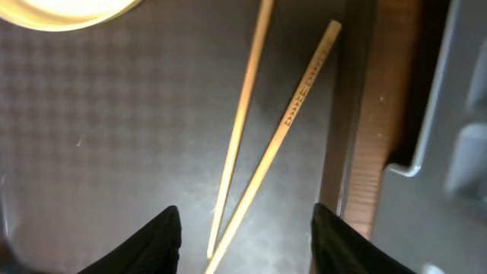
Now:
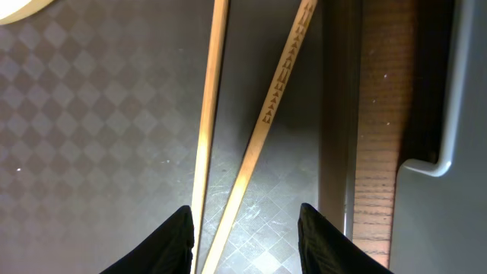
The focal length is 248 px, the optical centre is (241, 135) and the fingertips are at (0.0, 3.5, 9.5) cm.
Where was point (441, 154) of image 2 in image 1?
[414, 159]
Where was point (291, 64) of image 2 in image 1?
[311, 82]
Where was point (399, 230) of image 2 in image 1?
[380, 217]
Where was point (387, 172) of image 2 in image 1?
[375, 171]
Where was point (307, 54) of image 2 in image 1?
[325, 76]
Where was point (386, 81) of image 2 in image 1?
[382, 103]
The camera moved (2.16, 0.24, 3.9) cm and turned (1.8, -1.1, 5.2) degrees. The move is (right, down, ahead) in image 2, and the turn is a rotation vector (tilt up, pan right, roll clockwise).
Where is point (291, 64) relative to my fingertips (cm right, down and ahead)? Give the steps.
Same point in image 1: (311, 82)
Lens distortion: small
Corrected for the turn = (311, 82) rotated by (-1.8, 1.1, -5.2) degrees = (311, 84)
Disparity in x = 311 - 291 = 20 px
Pixels from centre = 311 - 241 = 70 px
Depth = (focal length * move right - pixels from centre * move ahead) / disparity = (248 * 2.16 - 70 * 3.9) / 20 = (535.68 - 273) / 20 = 262.68 / 20 = 13.1 cm
Right of the camera = (x - centre x) * depth / focal length = (291 - 241) * 13.1 / 248 = 2.6 cm
Down from the camera = (y - centre y) * depth / focal length = (64 - 135) * 13.1 / 248 = -3.8 cm
From the fingertips = (right, down, depth) - fingertips = (2.6, -3.8, 13.1) - (0.0, 3.5, 9.5) = (2.6, -7.3, 3.6) cm
If I closed now, would that point be between the fingertips? no
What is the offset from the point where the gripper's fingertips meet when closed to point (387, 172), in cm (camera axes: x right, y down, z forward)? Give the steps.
Same point in image 1: (375, 171)
Lens distortion: small
Corrected for the turn = (375, 171) rotated by (-1.8, 1.1, -5.2) degrees = (385, 167)
Disparity in y = 167 - 172 = -5 px, too small to triangulate
Depth by eye: about 13.6 cm
Right of the camera = (x - centre x) * depth / focal length = (387 - 241) * 13.6 / 248 = 8.0 cm
Down from the camera = (y - centre y) * depth / focal length = (172 - 135) * 13.6 / 248 = 2.0 cm
From the fingertips = (right, down, depth) - fingertips = (8.0, 2.0, 13.6) - (0.0, 3.5, 9.5) = (8.0, -1.5, 4.1) cm
If I closed now, would that point be between the fingertips? no
